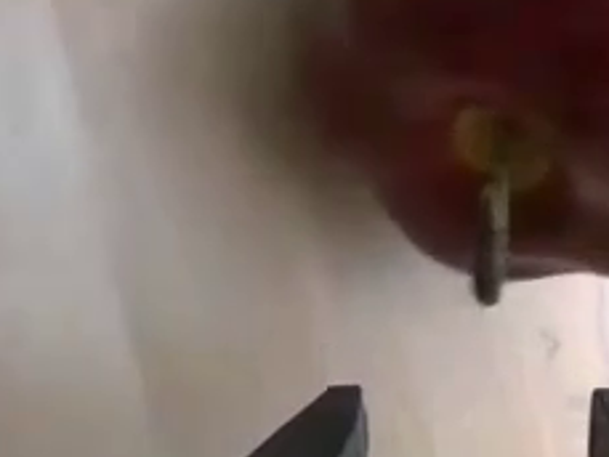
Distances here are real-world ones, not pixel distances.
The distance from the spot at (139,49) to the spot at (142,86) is 0.5 cm.
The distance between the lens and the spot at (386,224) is 14.8 cm.
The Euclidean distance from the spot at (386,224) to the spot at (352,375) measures 2.6 cm.
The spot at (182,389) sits 12.9 cm from the camera.
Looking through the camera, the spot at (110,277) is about 12.4 cm away.
